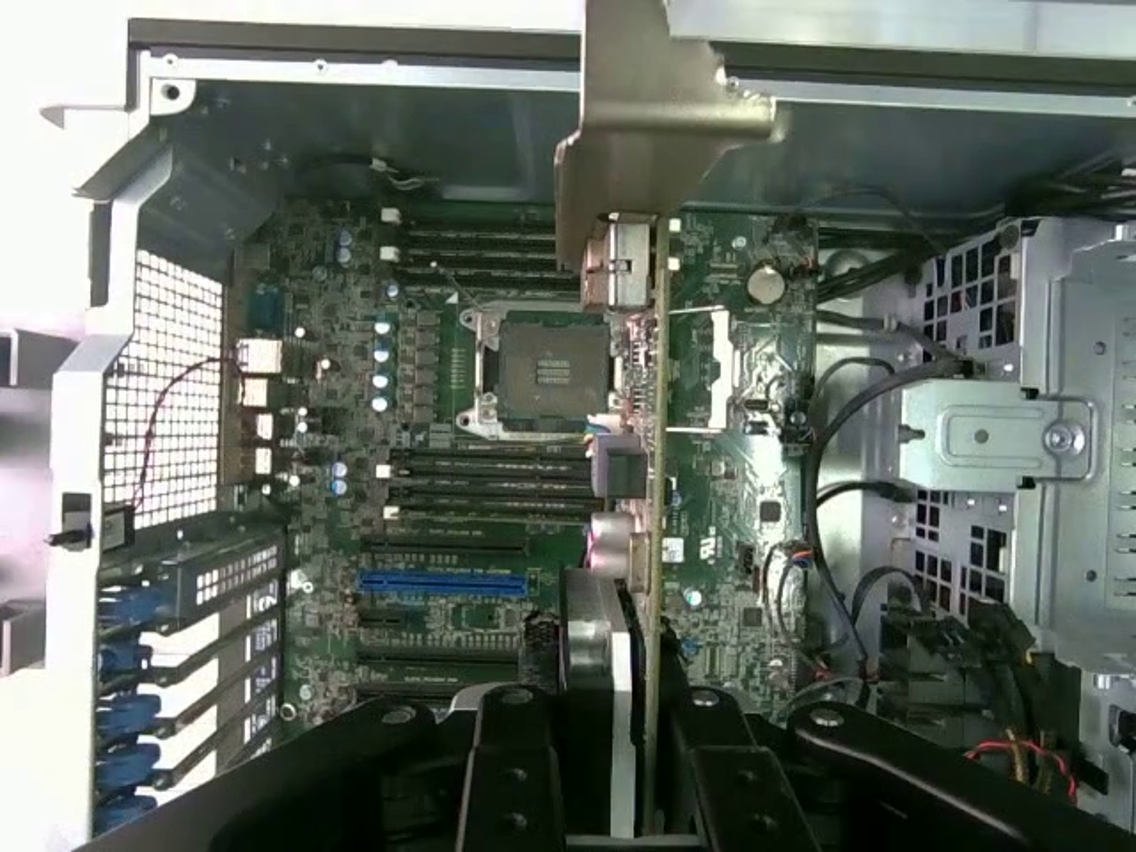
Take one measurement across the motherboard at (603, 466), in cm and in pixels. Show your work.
Actual span ≈ 28.9 cm
Endpoints: (256, 466), (797, 466)
Span in pixels = 797 - 256 = 541 px
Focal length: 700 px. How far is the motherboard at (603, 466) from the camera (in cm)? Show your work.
Distance = focal length * actual span / span in pixels = 700 * 28.9 / 541 = 37.4 cm
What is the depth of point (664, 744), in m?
0.109
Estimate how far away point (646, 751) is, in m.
0.112
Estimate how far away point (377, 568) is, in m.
0.380
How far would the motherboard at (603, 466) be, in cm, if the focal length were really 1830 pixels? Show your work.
Distance = focal length * actual span / span in pixels = 1830 * 28.9 / 541 = 97.8 cm
